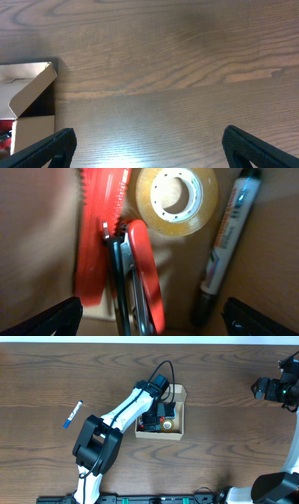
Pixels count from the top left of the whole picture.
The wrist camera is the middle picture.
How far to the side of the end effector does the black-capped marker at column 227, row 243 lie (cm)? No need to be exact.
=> right: 6 cm
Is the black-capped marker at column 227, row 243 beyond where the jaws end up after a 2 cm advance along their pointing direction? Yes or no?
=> yes
